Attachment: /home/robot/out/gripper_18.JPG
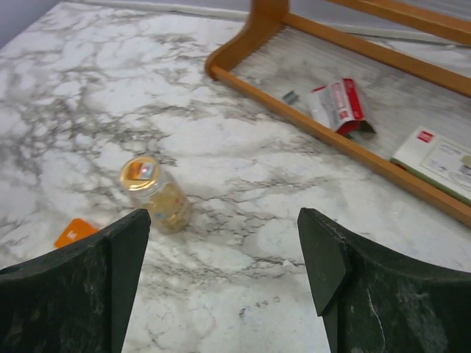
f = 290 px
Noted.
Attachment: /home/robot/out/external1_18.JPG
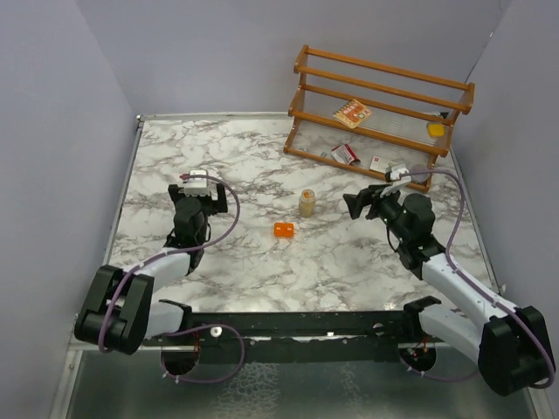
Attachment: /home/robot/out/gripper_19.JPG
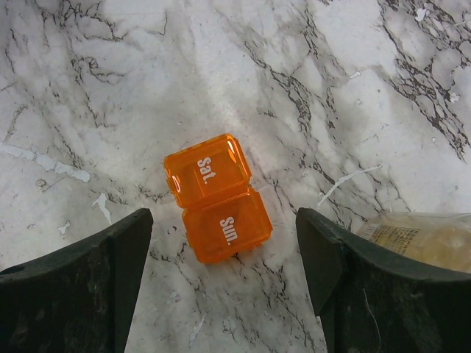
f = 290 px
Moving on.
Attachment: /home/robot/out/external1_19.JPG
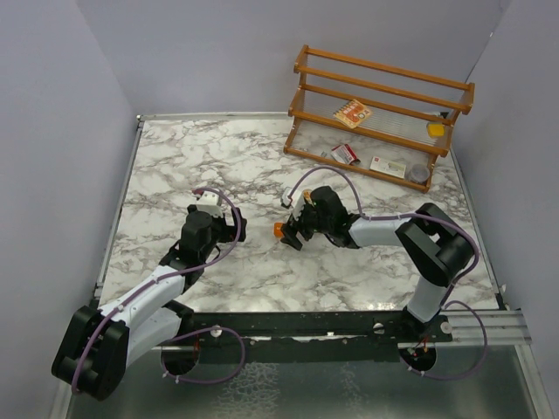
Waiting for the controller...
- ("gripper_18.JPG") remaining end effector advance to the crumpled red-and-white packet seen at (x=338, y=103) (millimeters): 204
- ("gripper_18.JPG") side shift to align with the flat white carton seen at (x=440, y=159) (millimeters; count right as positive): 214
